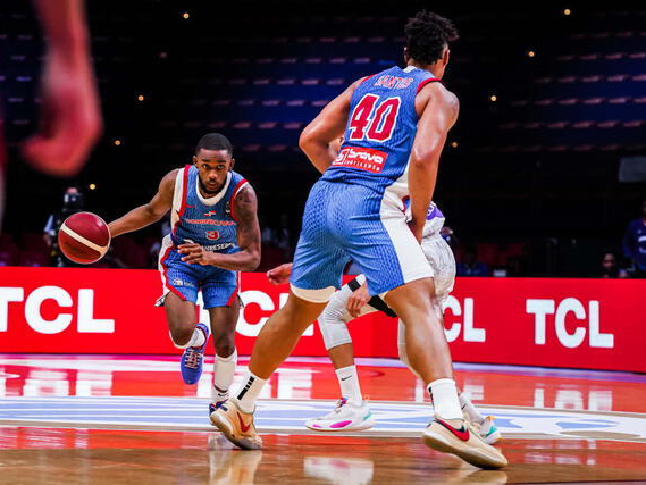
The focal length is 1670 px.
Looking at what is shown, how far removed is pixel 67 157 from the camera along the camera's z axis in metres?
2.66

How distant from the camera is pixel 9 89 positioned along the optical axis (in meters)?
25.3

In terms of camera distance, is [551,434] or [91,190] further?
[91,190]

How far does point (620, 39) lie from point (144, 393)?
51.2ft

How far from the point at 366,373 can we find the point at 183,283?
5834 mm

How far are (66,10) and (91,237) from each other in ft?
20.1

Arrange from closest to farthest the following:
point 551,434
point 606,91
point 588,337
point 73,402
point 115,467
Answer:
point 115,467 < point 551,434 < point 73,402 < point 588,337 < point 606,91

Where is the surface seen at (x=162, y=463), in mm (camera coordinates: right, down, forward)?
(-572, 791, 5977)

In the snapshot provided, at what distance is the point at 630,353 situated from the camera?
15353mm

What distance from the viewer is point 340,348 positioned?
8.24m

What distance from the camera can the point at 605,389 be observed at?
13.2 m

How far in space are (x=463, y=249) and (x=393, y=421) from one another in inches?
528

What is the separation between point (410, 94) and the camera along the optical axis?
6.47 m

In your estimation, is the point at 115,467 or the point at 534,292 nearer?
the point at 115,467

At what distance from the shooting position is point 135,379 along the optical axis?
42.4ft

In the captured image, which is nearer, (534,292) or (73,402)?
(73,402)

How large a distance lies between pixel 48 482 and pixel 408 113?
2106 millimetres

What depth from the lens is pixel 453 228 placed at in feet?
82.7

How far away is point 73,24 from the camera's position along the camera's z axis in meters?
2.61

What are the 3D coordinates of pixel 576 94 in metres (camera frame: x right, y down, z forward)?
(3.82, -2.22, 25.16)

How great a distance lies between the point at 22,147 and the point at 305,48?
79.4 ft

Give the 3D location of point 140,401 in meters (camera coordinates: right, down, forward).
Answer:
(-1.13, 0.98, 10.33)

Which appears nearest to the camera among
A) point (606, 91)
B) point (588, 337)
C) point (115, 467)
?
point (115, 467)
